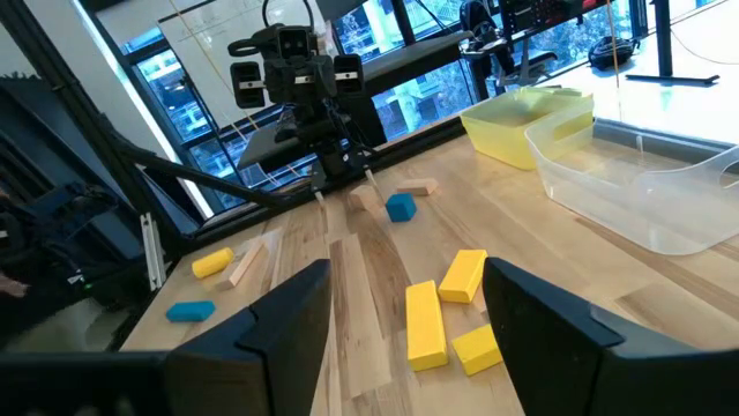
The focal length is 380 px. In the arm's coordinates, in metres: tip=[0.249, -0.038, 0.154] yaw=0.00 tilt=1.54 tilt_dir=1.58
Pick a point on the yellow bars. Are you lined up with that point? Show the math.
Yellow bars: at (426, 326)
Where the gripper would land if lowered straight down: below the image
Offset right in the image ≈ -0.025 m
Offset up in the image ≈ 0.158 m
Image right, in the arm's axes = (cos(yaw), sin(yaw)) = (cos(0.00), sin(0.00)) = (1.000, 0.000)
Image up, in the arm's axes = (-sin(yaw), cos(yaw)) = (0.000, 1.000)
Move = offset right * image right + offset up * image up = -0.025 * (1.000, 0.000) + 0.158 * (0.000, 1.000) = (-0.025, 0.158) m
Target = tip + move = (0.249, -0.038) + (-0.025, 0.158) = (0.224, 0.120) m
Length of the move = sqrt((-0.025)^2 + 0.158^2) = 0.160 m
Lined up (within 0.02 m)? 0.160 >= 0.02, so no
